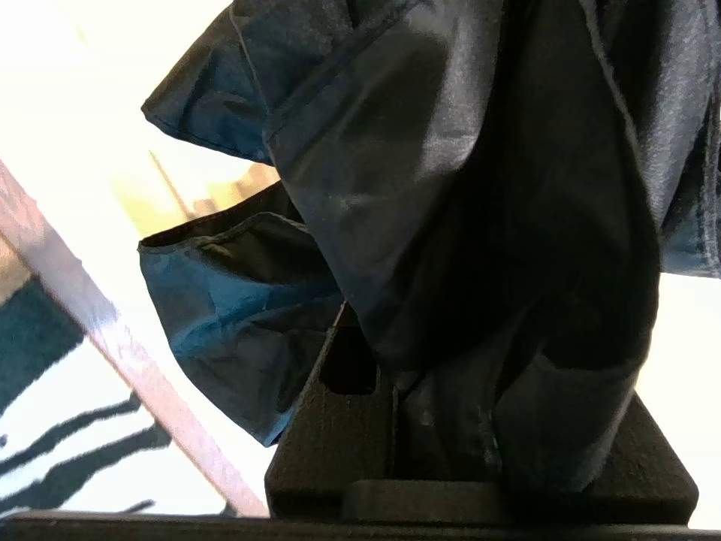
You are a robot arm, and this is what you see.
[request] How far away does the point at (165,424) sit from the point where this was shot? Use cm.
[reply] About 69.0 centimetres.
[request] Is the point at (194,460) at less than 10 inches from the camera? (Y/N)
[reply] N.
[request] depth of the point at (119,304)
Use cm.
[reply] About 60.9 centimetres.
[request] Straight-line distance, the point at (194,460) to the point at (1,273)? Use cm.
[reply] About 35.1 centimetres.
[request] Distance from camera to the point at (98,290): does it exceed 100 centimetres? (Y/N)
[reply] N.
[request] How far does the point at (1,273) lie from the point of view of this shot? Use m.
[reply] About 0.568 metres.
